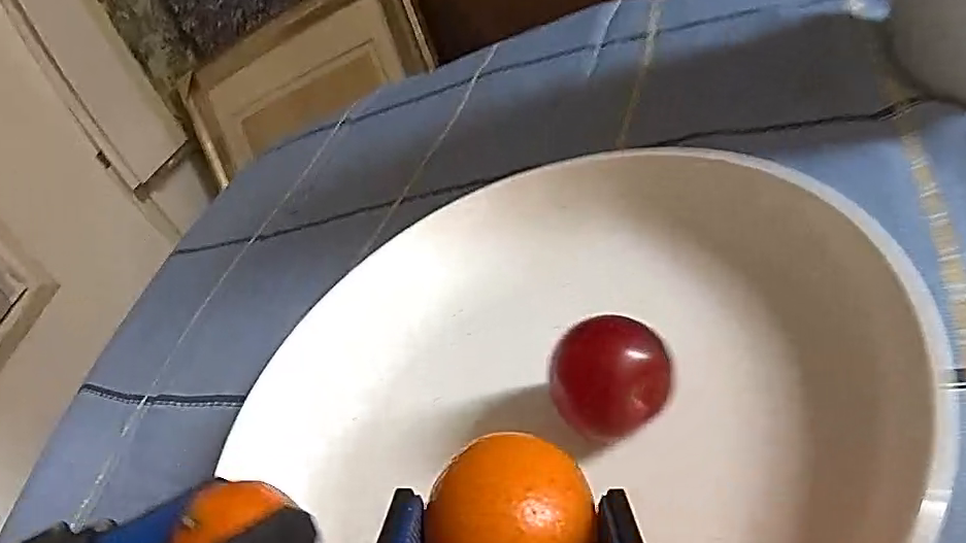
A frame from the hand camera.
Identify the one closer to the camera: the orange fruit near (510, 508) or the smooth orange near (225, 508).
orange fruit
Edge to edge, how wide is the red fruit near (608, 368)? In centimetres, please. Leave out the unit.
3.7
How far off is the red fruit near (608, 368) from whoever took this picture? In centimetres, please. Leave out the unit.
18.2
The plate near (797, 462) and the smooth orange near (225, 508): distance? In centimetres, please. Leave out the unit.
16.6
